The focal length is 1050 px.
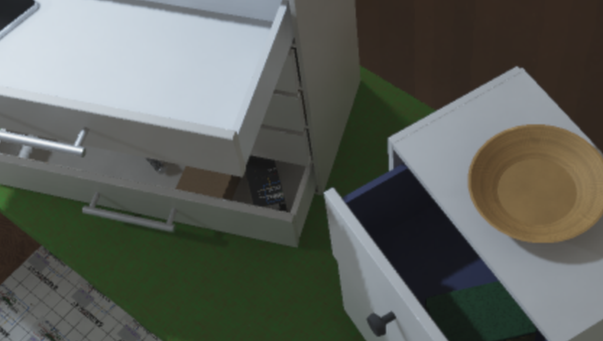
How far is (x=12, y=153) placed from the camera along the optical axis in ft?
5.258

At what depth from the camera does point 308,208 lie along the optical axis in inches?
59.72

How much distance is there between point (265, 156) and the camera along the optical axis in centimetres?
146.8

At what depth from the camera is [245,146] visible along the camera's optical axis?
3.779 feet

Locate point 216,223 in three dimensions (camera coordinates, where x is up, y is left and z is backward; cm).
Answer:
(-7.5, 12.1, -149.3)

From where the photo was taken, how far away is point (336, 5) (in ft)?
4.558

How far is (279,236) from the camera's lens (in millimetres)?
1470

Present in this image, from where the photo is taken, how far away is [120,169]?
158.4 centimetres

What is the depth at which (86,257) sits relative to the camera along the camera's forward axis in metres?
1.517
